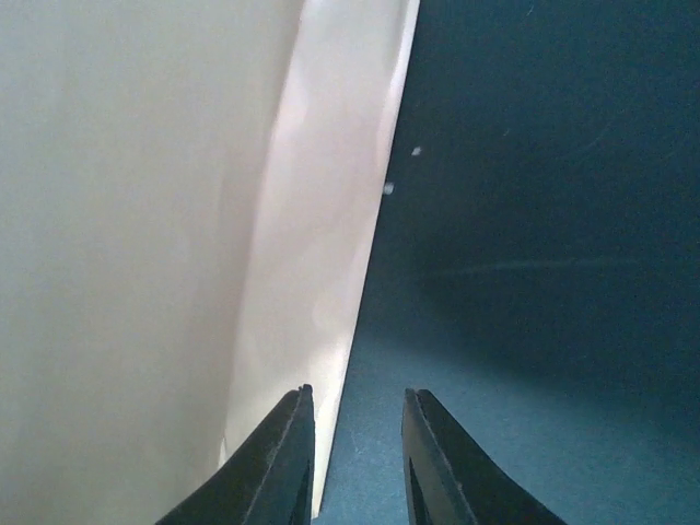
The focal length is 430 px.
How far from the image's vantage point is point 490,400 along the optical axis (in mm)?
151

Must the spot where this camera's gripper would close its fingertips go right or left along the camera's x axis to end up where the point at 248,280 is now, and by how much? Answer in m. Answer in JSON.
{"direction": "left", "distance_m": 0.042}

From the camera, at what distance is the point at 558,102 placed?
14.7 cm

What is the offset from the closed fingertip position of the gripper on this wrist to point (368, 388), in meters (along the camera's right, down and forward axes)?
(0.006, 0.015, 0.069)

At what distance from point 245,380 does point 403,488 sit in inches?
2.95

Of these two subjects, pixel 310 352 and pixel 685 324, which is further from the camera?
pixel 310 352

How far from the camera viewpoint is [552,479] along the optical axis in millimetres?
144

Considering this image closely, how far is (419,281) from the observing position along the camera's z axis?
160mm

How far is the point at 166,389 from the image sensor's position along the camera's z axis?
0.175 meters

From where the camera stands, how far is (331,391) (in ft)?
0.551

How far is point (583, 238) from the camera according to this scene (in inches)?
5.64

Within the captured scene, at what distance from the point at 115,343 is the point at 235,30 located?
136mm

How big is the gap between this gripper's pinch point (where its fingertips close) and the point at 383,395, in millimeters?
70

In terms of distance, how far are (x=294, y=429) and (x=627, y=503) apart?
12.3cm

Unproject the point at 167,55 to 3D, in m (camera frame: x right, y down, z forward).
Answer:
(-0.072, -0.085, 0.173)

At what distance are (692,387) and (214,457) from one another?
17.7cm

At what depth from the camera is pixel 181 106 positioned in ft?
0.573

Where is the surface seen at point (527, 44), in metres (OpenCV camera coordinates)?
(0.065, -0.078, 0.150)

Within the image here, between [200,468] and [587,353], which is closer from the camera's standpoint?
[587,353]

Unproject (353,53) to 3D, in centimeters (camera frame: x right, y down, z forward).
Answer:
(0.3, -8.3, 16.7)

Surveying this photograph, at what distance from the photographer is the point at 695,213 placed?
0.134 m

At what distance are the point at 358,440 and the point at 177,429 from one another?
7.5cm

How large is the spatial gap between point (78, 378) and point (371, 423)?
4.61 inches

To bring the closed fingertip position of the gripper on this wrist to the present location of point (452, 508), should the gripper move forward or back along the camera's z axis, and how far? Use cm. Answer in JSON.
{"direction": "back", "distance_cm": 3.4}
